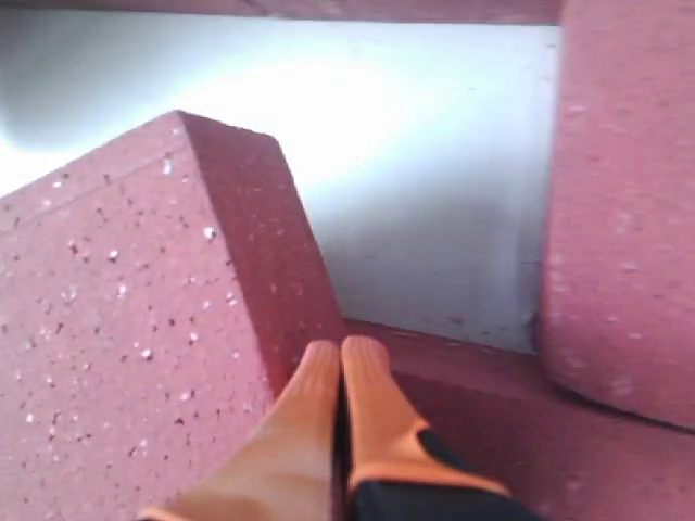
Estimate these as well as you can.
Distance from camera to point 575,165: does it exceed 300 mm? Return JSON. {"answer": false}
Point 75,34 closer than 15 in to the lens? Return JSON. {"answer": true}
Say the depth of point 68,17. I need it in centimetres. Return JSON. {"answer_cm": 25.4}
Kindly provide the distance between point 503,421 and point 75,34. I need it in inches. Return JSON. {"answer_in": 9.8}
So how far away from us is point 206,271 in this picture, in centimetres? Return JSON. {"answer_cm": 11.5}
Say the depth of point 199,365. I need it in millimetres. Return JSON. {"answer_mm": 117}
